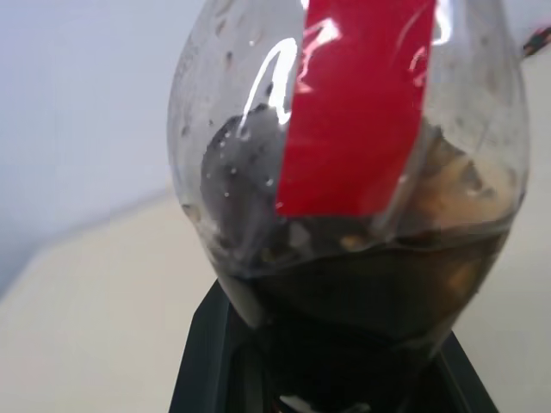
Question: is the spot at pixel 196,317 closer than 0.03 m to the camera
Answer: no

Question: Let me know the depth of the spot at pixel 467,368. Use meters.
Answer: 0.063 m

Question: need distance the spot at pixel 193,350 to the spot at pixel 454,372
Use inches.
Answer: 1.9 in

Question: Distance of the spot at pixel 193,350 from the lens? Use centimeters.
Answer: 6.3 cm

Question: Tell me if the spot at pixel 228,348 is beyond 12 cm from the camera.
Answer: no

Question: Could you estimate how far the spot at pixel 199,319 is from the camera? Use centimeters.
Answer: 6.7 cm

